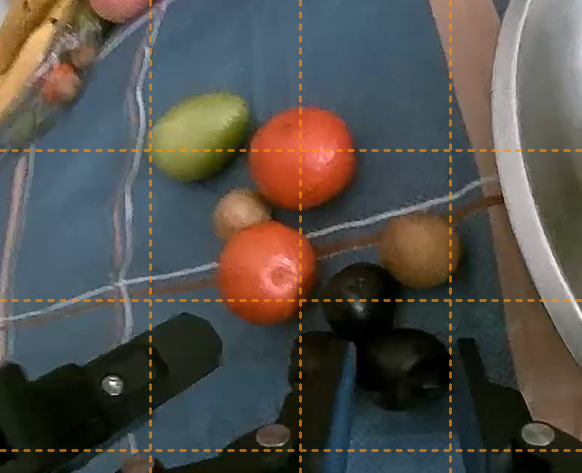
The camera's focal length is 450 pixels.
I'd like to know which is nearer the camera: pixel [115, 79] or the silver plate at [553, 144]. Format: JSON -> {"estimate": "silver plate at [553, 144]"}
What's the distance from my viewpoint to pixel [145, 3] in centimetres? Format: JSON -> {"estimate_cm": 33.1}
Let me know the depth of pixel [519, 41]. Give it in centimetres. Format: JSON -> {"estimate_cm": 11.1}
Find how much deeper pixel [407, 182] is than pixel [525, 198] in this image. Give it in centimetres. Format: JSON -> {"estimate_cm": 5.4}
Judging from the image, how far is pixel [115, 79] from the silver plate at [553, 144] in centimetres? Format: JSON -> {"estimate_cm": 31.8}
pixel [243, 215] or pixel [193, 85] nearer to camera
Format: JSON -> {"estimate": "pixel [243, 215]"}
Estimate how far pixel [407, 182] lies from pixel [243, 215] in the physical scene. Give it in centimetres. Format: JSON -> {"estimate_cm": 6.4}
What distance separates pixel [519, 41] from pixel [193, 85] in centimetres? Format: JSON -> {"estimate_cm": 18.8}
